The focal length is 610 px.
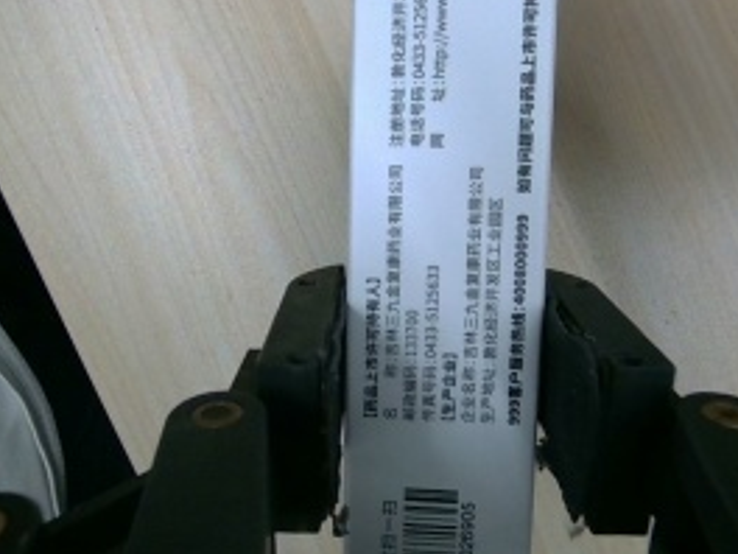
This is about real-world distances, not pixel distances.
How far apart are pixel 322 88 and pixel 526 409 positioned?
119 mm

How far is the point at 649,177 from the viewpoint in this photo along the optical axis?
173 millimetres

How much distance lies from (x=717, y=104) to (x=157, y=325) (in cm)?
17.6

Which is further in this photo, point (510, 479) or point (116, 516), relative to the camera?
point (510, 479)

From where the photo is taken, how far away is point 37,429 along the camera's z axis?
251 millimetres

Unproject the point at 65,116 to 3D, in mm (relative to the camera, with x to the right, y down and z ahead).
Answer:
(-89, -47, 180)

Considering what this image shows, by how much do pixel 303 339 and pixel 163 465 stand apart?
0.96 inches

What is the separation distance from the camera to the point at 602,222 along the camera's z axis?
0.574 ft

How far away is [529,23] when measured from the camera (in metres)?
0.085

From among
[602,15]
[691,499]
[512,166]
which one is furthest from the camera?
[602,15]

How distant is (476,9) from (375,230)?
0.035 metres

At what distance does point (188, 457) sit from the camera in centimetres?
6.4

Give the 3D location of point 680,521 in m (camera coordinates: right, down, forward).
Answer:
(0.035, 0.028, 0.067)

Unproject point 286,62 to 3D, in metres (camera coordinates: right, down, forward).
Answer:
(-0.024, -0.062, 0.176)

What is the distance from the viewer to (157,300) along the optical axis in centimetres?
18.5

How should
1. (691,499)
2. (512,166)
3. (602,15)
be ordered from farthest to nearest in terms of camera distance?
(602,15) > (512,166) > (691,499)

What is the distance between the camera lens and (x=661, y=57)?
0.556ft

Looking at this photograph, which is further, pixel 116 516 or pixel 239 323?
pixel 239 323

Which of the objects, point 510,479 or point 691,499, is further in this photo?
point 510,479

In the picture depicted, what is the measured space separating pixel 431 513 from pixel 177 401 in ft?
0.384

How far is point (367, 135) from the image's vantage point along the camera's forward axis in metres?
0.089

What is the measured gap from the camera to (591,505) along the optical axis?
78 mm

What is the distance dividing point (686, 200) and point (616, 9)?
0.189ft
